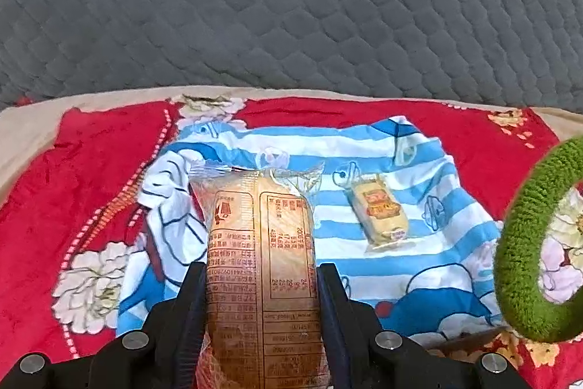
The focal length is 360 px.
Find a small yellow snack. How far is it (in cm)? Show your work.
Location: (380, 212)
Opposite edges: (358, 219), (396, 201)
Apparent size = √((396 - 358)² + (219 - 201)²) = 42 px
Actual size ≈ 4.2 cm
Depth = focal length × actual size / apparent size = 360 × 4.2 / 42 = 36.0 cm
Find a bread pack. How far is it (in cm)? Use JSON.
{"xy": [263, 293], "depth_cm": 10.7}
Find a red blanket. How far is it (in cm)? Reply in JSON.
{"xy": [2, 276], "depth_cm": 27.1}
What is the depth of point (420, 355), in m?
0.07
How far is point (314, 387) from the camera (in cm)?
9.9
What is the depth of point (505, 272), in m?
0.07
